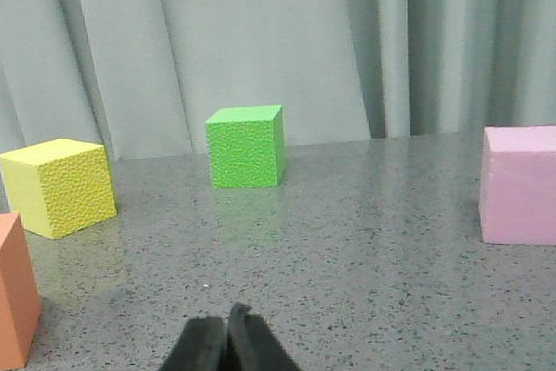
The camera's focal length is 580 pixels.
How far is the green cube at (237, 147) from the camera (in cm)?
53.3
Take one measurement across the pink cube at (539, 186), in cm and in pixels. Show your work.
Real size ≈ 7.7 cm
Edge pixels: (539, 126), (539, 244)
Size in the image = 244 − 126 = 118 px
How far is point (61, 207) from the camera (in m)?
0.44
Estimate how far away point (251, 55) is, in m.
0.61
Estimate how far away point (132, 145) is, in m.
0.64
